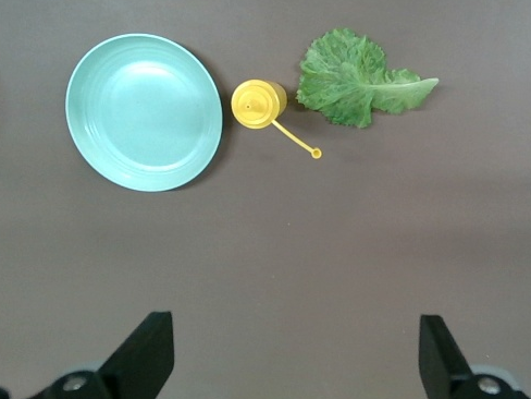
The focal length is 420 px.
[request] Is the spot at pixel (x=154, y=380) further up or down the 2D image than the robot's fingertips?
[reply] down
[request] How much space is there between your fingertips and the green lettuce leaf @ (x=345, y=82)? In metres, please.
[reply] 0.408 m
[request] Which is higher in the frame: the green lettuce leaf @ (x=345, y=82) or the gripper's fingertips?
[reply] the green lettuce leaf @ (x=345, y=82)
